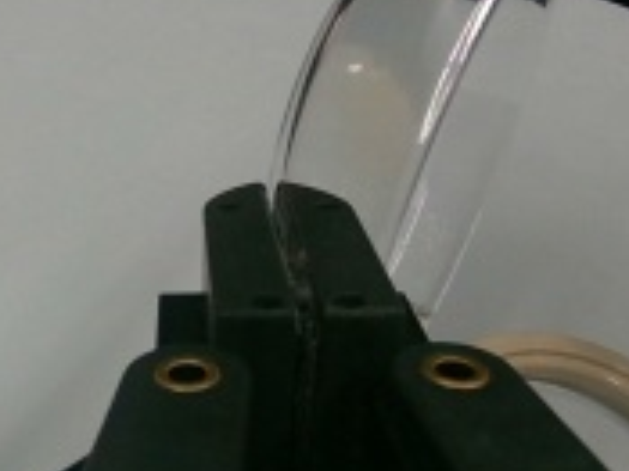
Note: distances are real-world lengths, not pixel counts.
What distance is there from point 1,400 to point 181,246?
0.311ft

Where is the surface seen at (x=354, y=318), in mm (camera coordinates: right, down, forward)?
(4, 9, 86)

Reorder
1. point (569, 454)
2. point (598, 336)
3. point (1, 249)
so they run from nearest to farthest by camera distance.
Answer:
1. point (569, 454)
2. point (1, 249)
3. point (598, 336)

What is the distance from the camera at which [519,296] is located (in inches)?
13.01

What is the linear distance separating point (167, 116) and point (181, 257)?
87 millimetres

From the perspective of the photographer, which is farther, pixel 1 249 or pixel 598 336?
pixel 598 336

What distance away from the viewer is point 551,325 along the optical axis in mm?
324

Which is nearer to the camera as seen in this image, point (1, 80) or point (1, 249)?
point (1, 249)

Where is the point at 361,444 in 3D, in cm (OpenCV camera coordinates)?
(0.5, 2.3, 8.7)

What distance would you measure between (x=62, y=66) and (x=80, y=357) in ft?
0.552

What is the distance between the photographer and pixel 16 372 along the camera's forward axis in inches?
9.77

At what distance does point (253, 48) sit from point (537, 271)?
0.607ft

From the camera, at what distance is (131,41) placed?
395 millimetres

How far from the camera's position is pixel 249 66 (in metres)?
0.403

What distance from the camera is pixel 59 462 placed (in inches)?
9.12

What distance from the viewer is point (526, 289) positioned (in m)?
0.335

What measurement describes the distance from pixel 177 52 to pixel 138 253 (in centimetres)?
14.3

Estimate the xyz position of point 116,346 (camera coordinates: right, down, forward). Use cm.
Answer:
(-6.9, 3.9, 26.5)

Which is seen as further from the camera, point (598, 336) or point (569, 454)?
point (598, 336)

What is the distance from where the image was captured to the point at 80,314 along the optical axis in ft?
0.887

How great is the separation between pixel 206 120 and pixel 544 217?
16.1 cm

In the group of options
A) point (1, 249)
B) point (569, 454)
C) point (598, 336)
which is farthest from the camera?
point (598, 336)

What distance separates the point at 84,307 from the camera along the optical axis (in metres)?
0.272
